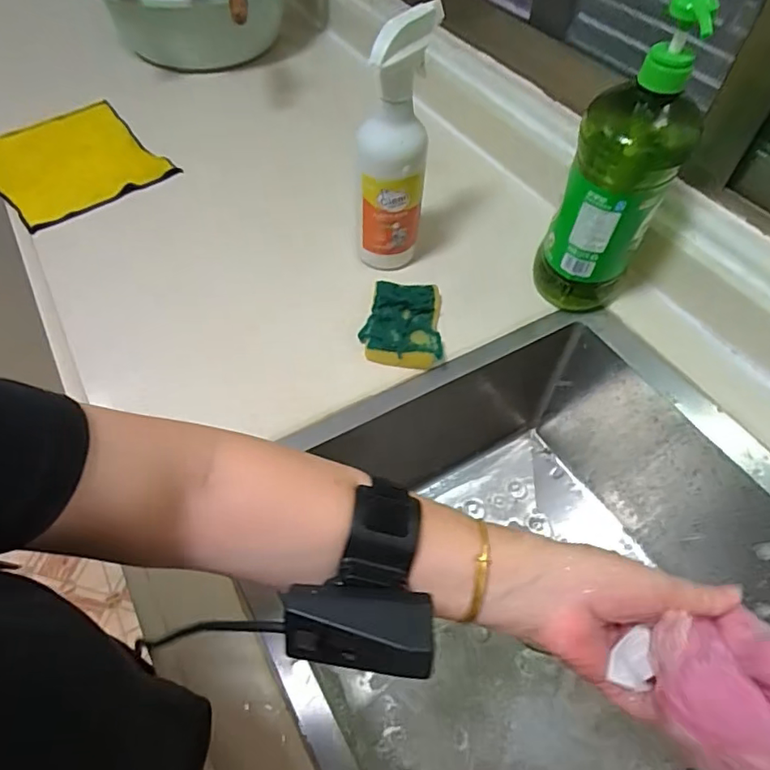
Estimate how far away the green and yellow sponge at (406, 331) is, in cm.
55.2
